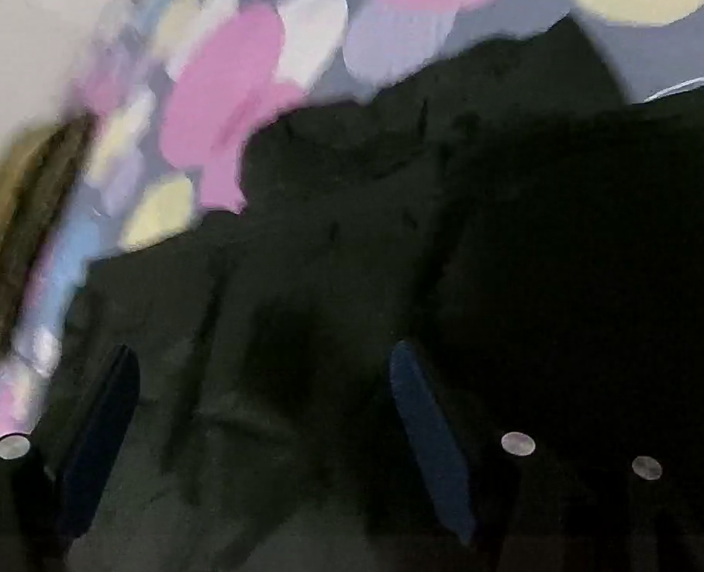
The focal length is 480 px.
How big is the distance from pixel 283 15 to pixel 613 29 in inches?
10.56

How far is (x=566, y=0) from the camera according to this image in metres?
0.191

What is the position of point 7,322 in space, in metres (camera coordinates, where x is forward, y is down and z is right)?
(0.537, 0.065, -0.474)

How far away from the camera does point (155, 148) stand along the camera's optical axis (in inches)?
16.50

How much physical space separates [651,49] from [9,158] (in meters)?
0.830

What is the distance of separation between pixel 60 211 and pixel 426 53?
54.4 cm

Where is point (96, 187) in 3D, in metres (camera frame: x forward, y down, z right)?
(0.503, -0.114, -0.304)

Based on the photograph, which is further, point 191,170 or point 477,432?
point 191,170

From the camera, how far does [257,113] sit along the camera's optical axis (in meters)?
0.327

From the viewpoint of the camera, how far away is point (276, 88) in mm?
321

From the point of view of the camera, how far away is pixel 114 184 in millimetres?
465

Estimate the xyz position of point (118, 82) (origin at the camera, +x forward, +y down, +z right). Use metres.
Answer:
(0.573, -0.289, -0.328)

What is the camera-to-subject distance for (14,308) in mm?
539

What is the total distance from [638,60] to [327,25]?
222 mm

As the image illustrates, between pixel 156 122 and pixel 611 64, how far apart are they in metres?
0.422

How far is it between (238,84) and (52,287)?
0.365 m

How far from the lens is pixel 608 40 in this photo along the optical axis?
0.569 feet

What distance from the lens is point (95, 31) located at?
2.893ft

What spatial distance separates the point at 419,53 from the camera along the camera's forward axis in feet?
0.800
